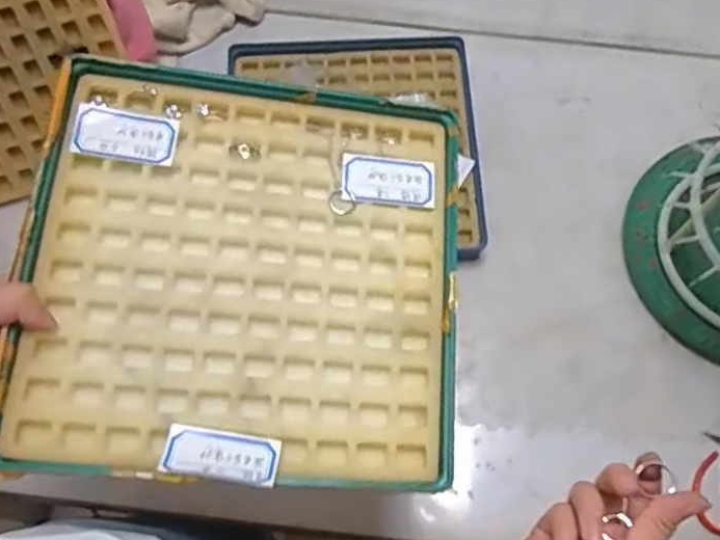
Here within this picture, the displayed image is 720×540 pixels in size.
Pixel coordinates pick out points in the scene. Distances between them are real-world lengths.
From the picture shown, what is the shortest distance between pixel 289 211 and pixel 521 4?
20.91 inches

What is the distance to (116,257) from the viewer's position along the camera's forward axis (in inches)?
17.39

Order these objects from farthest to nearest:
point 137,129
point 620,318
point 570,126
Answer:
point 570,126
point 620,318
point 137,129

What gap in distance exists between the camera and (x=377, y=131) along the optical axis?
1.623 ft

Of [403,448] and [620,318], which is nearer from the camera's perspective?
[403,448]

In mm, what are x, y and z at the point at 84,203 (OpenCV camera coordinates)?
(-179, -43, 450)

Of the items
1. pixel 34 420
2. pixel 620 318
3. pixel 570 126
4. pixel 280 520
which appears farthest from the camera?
pixel 570 126

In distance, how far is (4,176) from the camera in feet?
2.427

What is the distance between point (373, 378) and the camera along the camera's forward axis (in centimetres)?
43.6

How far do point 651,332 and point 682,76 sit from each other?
1.044 feet

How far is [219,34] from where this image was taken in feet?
2.733

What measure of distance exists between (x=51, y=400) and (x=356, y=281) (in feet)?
0.660

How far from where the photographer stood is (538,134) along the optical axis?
0.772 meters

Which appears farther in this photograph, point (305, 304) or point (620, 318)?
point (620, 318)

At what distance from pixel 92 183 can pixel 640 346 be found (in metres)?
0.526

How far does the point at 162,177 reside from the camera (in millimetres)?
464

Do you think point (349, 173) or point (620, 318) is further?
point (620, 318)

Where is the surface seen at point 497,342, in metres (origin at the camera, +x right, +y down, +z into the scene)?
(0.138, 0.073, 0.672)

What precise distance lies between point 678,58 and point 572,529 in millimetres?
639

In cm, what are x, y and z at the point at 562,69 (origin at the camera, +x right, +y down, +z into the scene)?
(24.1, -23.7, 80.4)

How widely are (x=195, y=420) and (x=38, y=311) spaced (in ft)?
0.367

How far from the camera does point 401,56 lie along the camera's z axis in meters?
0.787

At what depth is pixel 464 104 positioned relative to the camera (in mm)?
772
